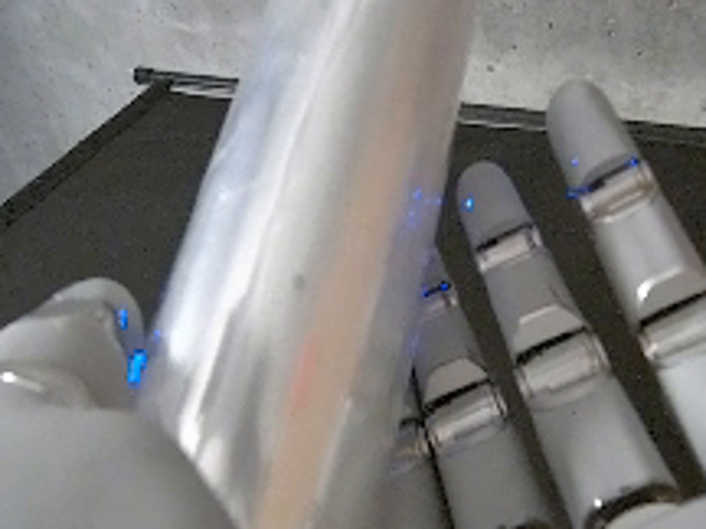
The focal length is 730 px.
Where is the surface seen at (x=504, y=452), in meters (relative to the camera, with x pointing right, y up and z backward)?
(0.024, -0.027, -0.109)

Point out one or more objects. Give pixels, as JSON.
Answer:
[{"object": "cling film roll", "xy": [328, 213]}]

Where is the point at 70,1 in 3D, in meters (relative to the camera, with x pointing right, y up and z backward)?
(-0.408, 0.345, -1.156)

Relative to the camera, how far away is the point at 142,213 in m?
0.801

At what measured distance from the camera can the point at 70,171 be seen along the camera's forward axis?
878 mm

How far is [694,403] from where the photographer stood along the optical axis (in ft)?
0.313

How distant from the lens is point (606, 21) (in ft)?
2.716

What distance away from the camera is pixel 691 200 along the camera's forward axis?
72.5cm

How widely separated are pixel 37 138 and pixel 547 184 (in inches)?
38.44

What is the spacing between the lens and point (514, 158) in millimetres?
819

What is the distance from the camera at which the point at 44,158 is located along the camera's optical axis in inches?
55.11

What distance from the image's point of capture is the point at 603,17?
0.827 meters
